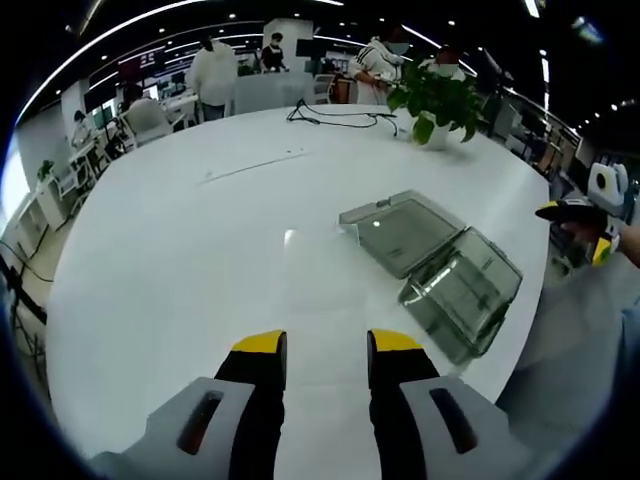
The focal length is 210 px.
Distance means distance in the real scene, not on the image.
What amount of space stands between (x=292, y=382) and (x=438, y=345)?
0.16 meters

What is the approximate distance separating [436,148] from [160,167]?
87.7cm

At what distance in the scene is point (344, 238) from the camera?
11.37 inches

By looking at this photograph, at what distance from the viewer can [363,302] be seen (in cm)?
22.2

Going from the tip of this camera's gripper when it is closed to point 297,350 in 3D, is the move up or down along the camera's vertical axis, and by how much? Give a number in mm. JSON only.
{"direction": "down", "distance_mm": 47}

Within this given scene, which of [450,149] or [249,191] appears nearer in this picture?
[249,191]

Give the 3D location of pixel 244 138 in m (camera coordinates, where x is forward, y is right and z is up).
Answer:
(0.558, -0.245, 0.308)

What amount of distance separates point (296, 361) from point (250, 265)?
0.13 meters

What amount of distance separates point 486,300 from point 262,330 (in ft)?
0.95

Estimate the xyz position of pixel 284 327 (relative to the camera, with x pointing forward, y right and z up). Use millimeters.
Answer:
(196, -41, -88)

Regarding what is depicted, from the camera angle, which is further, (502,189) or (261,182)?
(502,189)

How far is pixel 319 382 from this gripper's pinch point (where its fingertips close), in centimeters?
8.4

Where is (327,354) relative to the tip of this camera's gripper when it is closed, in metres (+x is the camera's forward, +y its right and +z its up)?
(0.064, -0.001, -0.051)

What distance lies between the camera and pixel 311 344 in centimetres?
18.5

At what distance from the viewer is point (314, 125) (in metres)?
0.67

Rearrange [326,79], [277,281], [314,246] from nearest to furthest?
[277,281], [314,246], [326,79]

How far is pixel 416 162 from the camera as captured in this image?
1.669 ft

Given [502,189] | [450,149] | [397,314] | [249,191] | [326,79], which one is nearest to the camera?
[397,314]

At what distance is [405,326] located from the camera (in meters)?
0.20

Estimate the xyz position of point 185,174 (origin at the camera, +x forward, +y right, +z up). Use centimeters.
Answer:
(40.2, -32.8, 15.3)

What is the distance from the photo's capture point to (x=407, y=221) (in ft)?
0.94

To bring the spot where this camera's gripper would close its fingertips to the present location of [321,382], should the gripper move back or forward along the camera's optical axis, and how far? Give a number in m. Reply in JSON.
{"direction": "forward", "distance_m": 0.044}

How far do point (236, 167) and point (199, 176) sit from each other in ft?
0.29

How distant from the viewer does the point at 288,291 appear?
0.742 ft

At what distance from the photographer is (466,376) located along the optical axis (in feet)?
0.51

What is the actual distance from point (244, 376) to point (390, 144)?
26.49 inches
